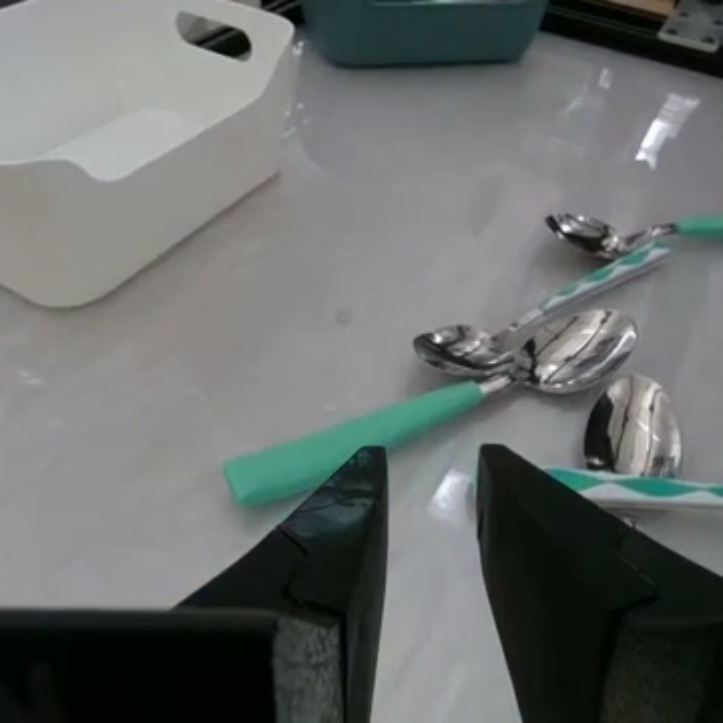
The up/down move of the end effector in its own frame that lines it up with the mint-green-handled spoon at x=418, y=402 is 4.9 cm down.
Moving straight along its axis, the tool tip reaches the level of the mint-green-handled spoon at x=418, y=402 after 15.0 cm.
